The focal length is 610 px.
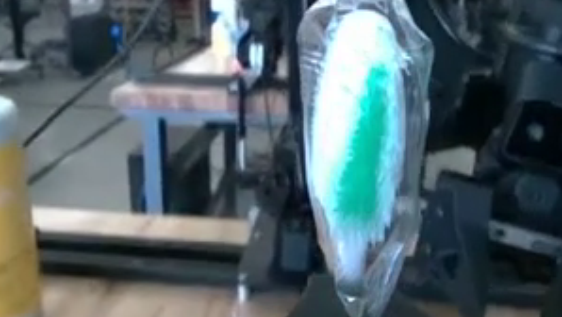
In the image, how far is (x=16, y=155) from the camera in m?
0.561

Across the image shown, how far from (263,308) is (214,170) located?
1757mm

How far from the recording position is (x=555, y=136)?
343mm

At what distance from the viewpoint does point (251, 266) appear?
2.157ft

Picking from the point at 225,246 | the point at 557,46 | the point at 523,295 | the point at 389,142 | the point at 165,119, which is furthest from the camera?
the point at 165,119

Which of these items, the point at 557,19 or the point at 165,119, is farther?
the point at 165,119

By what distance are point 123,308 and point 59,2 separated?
494.7cm

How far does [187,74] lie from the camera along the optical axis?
2022 millimetres

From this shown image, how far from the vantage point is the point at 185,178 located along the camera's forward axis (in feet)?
6.824

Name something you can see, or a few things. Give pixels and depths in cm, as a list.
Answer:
- green toothbrush [359, 148]: 9.7 cm

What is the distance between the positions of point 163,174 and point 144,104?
22.1 cm

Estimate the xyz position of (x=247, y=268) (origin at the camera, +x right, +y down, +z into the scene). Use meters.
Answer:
(-0.036, 0.120, 0.658)

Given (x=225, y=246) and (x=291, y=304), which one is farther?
(x=225, y=246)

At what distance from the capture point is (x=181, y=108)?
181.7 cm

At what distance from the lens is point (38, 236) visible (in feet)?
2.598

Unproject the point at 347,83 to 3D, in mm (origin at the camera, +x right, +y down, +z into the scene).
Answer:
(11, -12, 98)

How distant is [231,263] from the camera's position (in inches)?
29.34

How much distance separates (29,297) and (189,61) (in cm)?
168.4
